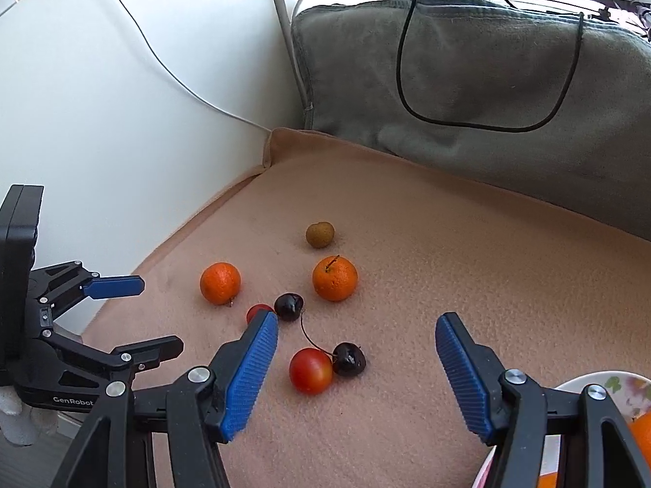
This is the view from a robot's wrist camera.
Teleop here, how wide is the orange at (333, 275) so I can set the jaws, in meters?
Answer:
approx. 0.04 meters
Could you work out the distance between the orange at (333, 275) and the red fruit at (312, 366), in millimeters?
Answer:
approx. 76 millimeters
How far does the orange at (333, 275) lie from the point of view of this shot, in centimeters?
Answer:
approx. 24 centimeters
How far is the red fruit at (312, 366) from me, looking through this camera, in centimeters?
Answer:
approx. 19 centimeters
